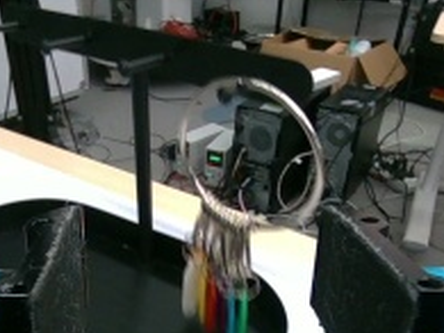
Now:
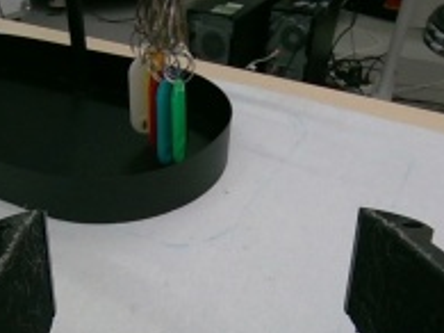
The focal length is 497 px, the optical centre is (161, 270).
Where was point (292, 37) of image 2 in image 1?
[338, 134]
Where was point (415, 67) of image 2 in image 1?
out of view
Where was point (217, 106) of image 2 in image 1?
[271, 306]
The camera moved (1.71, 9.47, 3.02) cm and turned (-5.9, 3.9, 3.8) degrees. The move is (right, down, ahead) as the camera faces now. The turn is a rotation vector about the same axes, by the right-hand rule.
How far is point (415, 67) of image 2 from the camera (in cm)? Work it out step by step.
Same point in image 1: out of view, so can't triangulate
Depth ≈ 201.7 cm
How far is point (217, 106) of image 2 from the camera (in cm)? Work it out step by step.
Same point in image 1: (271, 306)
Lens distortion: small
Without the rotation = (271, 306) rotated by (5.9, -3.9, -3.8) degrees = (236, 248)
Disparity in y = 248 - 106 = 142 px
Pixels from centre = 248 - 270 = -22 px
Depth = (focal length × move down - pixels from centre × move ahead) / disparity = (497 × 9.47 - (-22) × 3.02) / 142 = (4706.59 - (-66.44)) / 142 = 4773.03 / 142 = 33.6 cm
